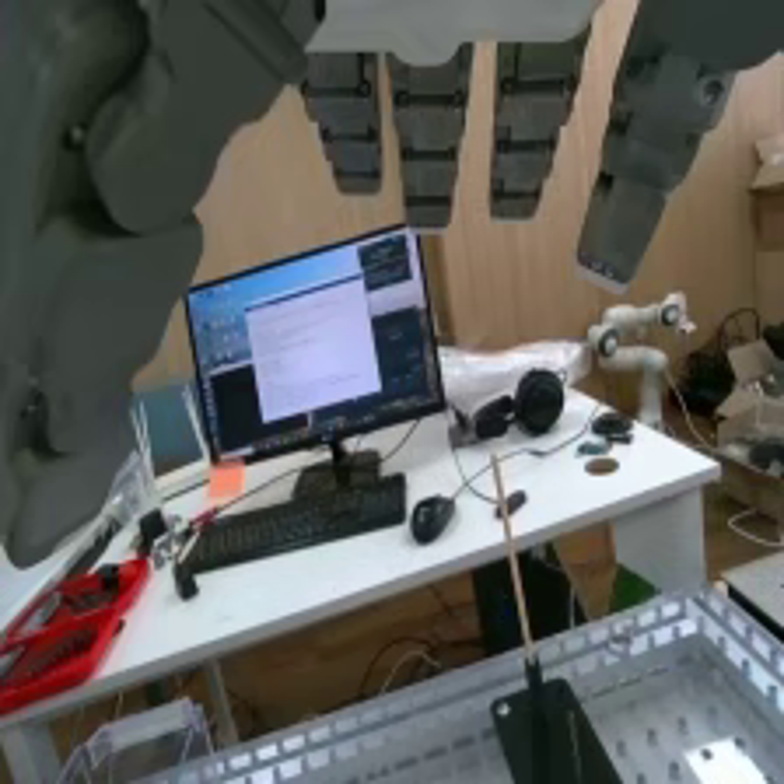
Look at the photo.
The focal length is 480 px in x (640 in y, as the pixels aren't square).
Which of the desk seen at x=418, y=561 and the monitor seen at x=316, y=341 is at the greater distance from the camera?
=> The monitor
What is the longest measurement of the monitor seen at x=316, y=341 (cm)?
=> 51.9 cm
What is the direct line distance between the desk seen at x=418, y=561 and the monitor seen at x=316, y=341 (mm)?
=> 460 mm
